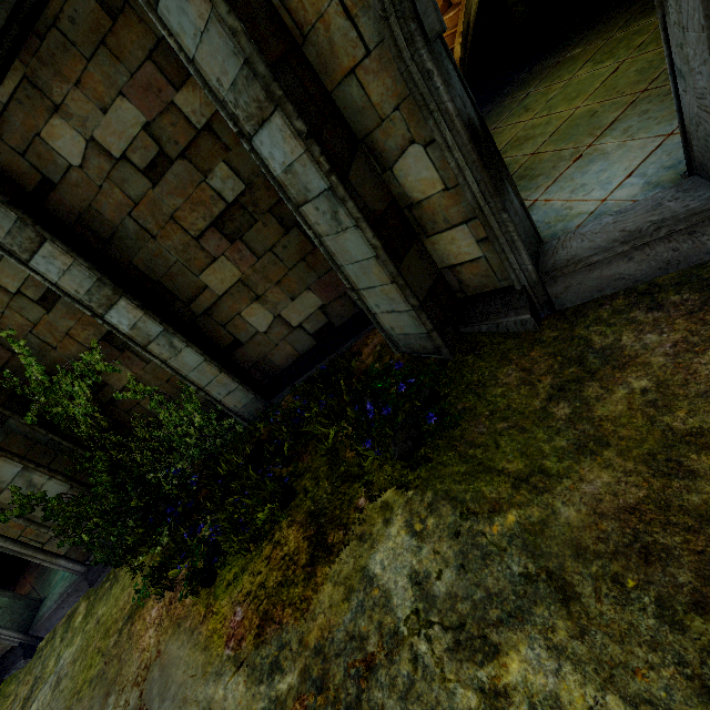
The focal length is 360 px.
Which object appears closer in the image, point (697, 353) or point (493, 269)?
point (697, 353)

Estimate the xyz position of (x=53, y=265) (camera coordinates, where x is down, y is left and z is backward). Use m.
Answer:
(-1.30, 4.39, -5.17)

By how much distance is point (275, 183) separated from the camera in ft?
12.8

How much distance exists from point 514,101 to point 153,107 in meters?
7.97

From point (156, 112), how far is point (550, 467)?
6228 millimetres

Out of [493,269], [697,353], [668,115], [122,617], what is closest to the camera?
[697,353]

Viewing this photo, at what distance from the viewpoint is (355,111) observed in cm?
346

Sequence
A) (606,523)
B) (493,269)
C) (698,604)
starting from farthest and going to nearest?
(493,269) → (606,523) → (698,604)

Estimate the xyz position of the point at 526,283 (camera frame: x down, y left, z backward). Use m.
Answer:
(-0.81, -1.95, -4.03)

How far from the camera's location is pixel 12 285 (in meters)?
5.85

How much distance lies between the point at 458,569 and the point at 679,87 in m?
4.49

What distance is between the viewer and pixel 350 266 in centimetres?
429

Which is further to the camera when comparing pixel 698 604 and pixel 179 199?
pixel 179 199

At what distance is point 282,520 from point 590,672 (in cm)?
341

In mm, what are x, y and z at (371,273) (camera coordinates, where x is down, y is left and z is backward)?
(-952, -188, -4145)

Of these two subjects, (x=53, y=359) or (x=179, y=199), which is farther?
(x=53, y=359)

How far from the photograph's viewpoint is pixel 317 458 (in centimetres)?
491

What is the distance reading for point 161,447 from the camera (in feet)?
25.8

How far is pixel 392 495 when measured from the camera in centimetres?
373

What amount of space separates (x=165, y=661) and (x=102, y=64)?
749cm

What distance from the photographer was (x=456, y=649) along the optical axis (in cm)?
257

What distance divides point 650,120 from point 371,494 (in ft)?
20.2

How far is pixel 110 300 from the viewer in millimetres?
5496
